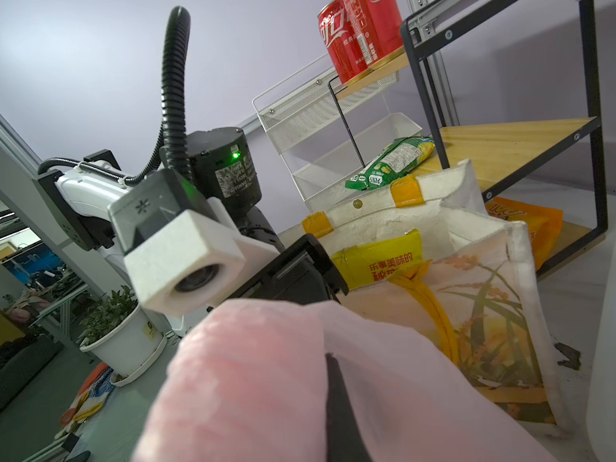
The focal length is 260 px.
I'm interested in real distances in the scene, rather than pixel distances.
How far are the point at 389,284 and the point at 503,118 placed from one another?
0.616 meters

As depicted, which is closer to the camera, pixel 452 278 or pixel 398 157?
pixel 452 278

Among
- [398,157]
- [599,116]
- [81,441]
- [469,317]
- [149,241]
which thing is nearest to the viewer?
[149,241]

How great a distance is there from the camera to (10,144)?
689mm

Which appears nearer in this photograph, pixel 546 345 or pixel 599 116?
pixel 546 345

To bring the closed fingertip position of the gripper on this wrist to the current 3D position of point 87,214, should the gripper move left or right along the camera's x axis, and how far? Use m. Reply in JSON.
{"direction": "left", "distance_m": 0.259}

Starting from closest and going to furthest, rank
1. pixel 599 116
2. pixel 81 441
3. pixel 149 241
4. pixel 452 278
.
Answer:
pixel 149 241 → pixel 452 278 → pixel 599 116 → pixel 81 441

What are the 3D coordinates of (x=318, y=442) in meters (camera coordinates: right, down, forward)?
(0.003, 0.046, 0.061)

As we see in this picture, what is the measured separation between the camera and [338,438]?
0.061m

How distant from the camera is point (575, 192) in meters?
0.452

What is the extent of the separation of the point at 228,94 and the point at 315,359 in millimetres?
730

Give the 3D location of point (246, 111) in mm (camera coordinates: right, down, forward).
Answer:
(-161, -297, 687)

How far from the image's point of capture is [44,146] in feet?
2.262

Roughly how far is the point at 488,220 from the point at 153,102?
2.564 feet

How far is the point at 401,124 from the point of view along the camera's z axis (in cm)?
66.2

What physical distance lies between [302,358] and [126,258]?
7.3 cm

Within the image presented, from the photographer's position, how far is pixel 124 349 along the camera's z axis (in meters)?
0.740

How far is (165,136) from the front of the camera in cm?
13.5

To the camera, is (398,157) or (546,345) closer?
(546,345)

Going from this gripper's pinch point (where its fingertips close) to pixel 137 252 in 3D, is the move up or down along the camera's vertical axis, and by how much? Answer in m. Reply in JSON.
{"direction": "up", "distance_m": 0.041}

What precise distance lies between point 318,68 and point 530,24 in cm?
43.5

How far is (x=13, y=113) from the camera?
660 mm

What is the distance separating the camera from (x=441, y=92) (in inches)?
27.64

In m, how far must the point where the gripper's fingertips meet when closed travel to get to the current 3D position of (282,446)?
0.039

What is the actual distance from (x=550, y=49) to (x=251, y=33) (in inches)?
24.24

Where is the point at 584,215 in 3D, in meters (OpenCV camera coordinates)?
(0.453, -0.025, 0.404)

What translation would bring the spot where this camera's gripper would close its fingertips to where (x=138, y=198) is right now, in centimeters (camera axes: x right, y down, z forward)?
(-6.7, -5.9, 0.6)
